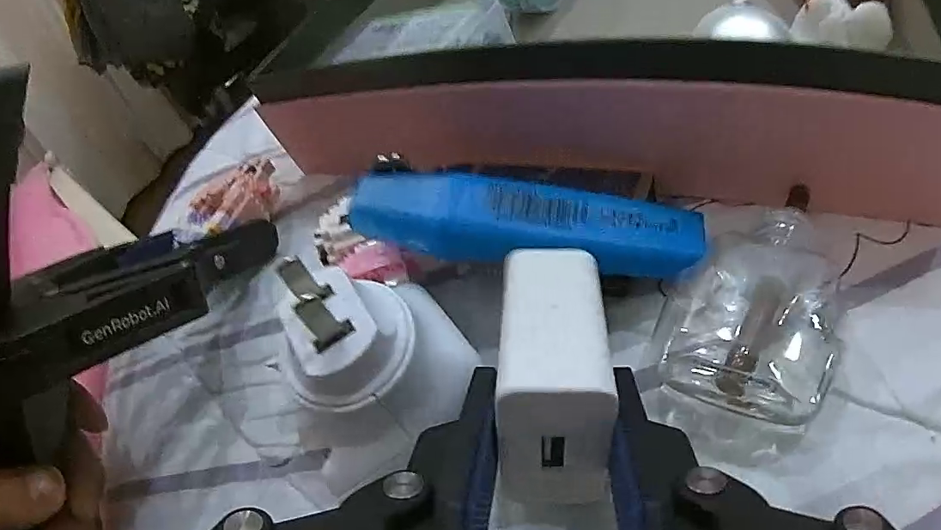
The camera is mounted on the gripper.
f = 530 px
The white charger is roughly 22 millimetres across.
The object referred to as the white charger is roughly 60 millimetres long.
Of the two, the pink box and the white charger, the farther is the pink box.
